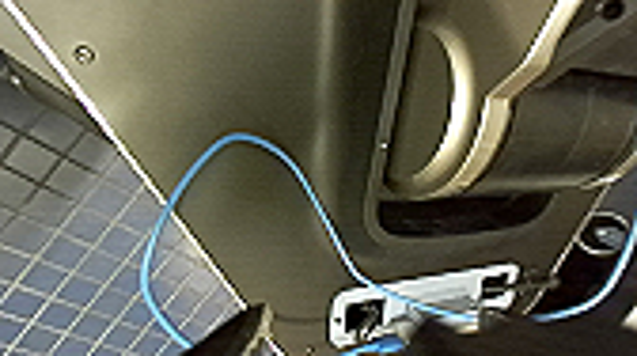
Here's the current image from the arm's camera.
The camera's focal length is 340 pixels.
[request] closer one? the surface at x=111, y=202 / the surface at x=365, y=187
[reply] The closer one is the surface at x=365, y=187.
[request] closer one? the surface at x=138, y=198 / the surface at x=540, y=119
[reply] The closer one is the surface at x=540, y=119.
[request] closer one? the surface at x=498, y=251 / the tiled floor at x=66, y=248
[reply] The closer one is the surface at x=498, y=251.
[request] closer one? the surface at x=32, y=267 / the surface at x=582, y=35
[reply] The closer one is the surface at x=582, y=35.
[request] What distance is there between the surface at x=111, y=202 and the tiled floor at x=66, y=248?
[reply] 10.2 cm or so.
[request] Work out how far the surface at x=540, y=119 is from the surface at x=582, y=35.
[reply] approx 5.3 cm
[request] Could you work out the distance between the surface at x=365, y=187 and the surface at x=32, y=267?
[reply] That's roughly 56.8 cm.
